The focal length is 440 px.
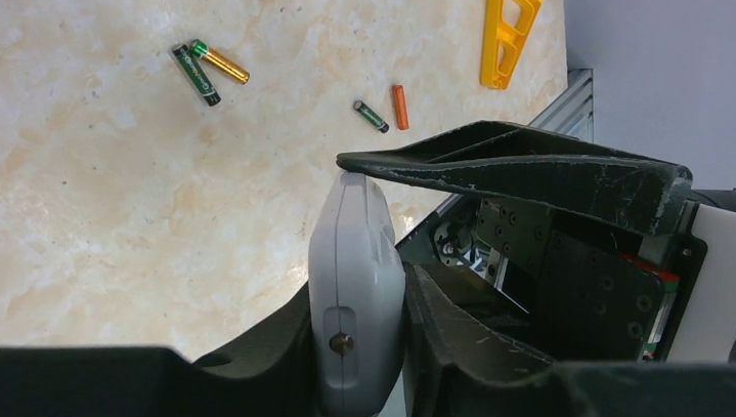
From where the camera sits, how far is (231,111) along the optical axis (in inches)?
12.95

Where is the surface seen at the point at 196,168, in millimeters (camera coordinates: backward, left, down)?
(-321, 125, -29)

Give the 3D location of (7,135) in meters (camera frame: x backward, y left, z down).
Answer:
(-0.246, 0.201, -0.041)

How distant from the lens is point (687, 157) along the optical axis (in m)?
0.660

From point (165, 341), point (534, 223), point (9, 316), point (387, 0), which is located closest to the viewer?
point (534, 223)

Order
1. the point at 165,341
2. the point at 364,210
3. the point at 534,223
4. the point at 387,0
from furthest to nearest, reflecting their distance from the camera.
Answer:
1. the point at 387,0
2. the point at 165,341
3. the point at 534,223
4. the point at 364,210

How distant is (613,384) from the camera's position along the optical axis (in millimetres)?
35

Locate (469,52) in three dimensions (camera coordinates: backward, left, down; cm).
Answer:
(-49.4, -11.3, -17.3)

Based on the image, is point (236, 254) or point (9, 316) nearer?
point (9, 316)

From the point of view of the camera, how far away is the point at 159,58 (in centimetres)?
28.8

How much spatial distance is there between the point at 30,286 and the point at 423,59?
0.376 metres

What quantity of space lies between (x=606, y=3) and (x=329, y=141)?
483mm

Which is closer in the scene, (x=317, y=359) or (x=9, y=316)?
(x=317, y=359)

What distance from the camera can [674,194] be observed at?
0.128 metres

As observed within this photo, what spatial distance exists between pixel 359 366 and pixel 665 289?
10.6cm

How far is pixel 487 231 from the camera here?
0.222 m

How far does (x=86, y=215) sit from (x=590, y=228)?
28.8 centimetres

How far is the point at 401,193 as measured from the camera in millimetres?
476

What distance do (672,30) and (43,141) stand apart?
27.57 inches

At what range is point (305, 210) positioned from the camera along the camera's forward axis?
1.302 feet

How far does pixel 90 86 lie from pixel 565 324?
288 mm

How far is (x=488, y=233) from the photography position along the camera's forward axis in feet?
0.725

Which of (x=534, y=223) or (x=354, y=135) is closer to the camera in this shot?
(x=534, y=223)
